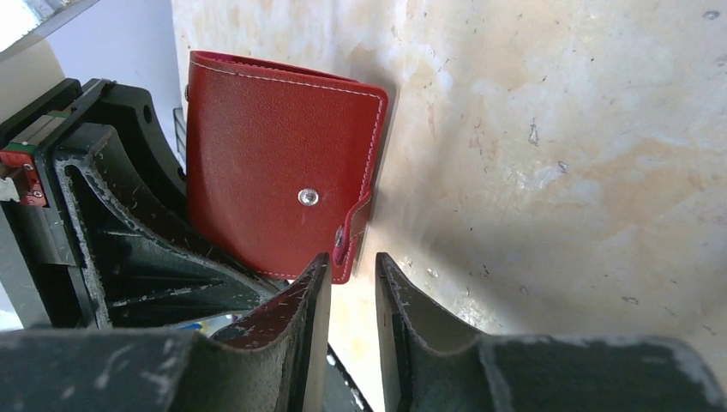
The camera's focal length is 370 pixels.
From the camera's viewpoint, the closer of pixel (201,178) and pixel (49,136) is pixel (49,136).
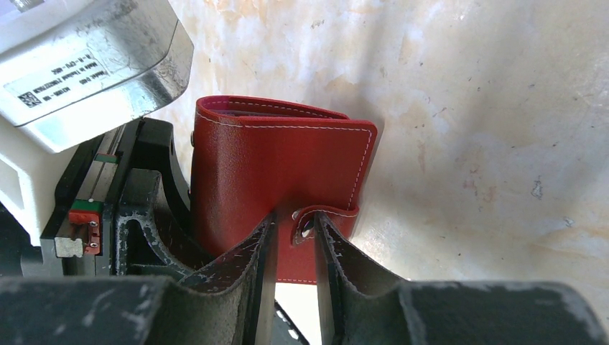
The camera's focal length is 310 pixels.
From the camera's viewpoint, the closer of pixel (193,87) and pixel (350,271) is pixel (350,271).
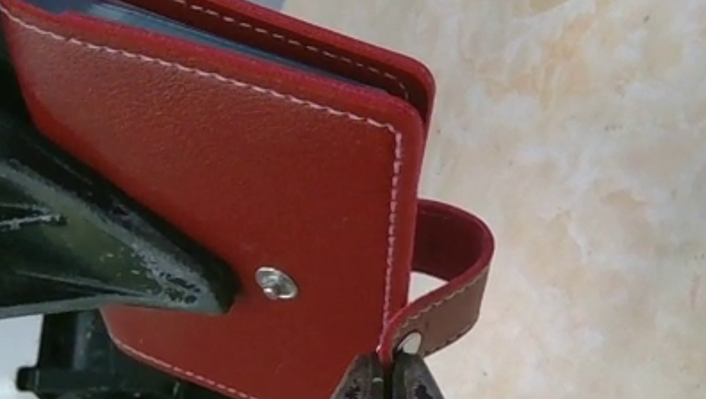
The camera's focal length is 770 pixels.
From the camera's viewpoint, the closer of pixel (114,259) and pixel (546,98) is pixel (114,259).
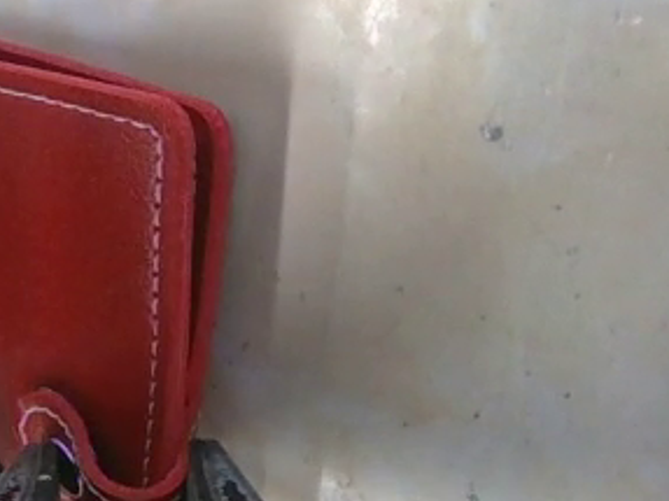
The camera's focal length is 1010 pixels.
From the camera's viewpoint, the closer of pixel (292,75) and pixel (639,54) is pixel (639,54).
